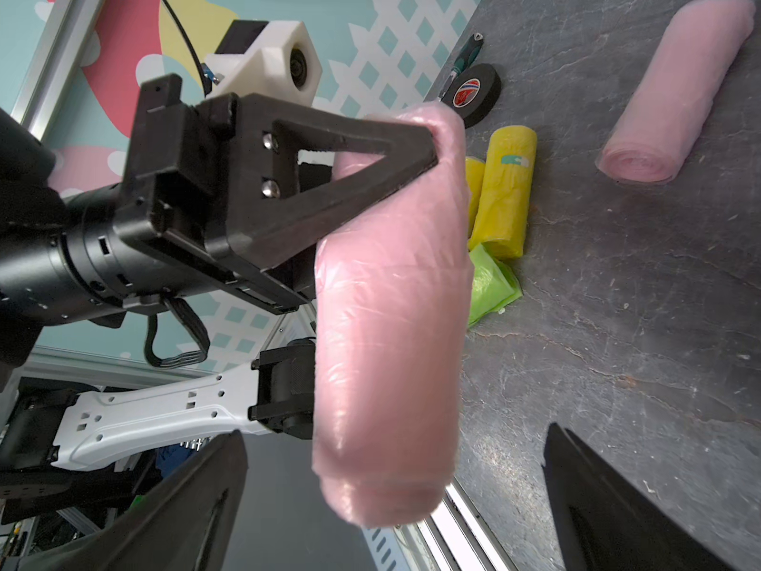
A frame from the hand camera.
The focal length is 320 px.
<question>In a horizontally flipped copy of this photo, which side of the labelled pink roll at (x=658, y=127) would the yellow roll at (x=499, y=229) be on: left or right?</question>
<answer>right</answer>
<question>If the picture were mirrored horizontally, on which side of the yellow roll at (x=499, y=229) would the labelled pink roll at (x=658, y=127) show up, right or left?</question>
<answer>left</answer>
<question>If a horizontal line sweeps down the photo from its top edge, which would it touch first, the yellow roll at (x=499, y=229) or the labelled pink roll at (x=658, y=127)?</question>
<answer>the labelled pink roll</answer>
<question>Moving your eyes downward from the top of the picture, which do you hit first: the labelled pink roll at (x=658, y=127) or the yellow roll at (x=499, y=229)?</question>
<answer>the labelled pink roll</answer>
